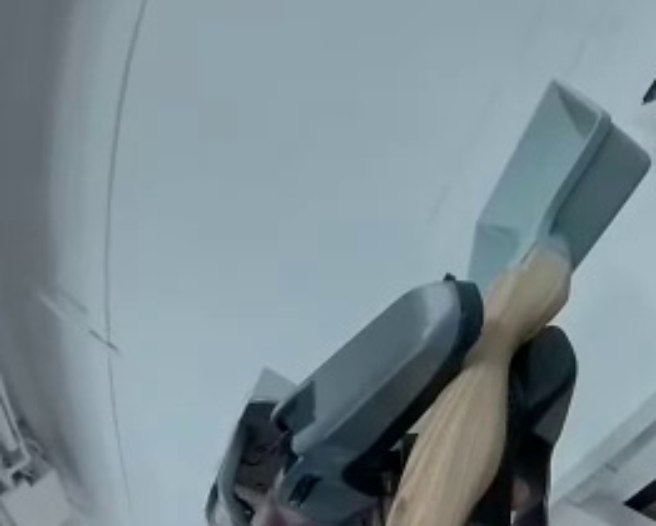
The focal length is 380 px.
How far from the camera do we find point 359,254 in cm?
102.1

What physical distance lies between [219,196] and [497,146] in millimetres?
789

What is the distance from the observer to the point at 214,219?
46.86 inches

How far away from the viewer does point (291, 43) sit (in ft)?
3.124

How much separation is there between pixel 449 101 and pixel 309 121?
355 mm

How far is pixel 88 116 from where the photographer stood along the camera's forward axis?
1276mm

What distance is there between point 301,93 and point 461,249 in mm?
564

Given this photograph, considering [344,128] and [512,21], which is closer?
[512,21]

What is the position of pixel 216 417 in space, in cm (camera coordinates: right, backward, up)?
(-45.0, -139.9, -58.0)

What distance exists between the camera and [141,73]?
119.6cm

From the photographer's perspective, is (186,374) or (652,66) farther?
(186,374)

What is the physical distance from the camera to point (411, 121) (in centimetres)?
86.9

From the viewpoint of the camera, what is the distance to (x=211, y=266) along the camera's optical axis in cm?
121.8

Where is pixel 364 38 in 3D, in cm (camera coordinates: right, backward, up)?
(6.9, -86.8, 53.4)

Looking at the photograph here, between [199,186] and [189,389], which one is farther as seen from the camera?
[189,389]

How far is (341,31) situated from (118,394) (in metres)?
1.713

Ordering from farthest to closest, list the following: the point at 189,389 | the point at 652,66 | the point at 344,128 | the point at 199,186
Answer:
the point at 189,389, the point at 199,186, the point at 344,128, the point at 652,66

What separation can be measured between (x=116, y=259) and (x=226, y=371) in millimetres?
591

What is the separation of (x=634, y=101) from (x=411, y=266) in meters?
0.644

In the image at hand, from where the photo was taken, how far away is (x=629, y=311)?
0.360m

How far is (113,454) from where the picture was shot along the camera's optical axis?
74.71 inches

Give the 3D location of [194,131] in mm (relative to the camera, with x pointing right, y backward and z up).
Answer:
(-405, -1154, 399)

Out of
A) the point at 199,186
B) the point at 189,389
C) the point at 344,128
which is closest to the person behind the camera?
the point at 344,128
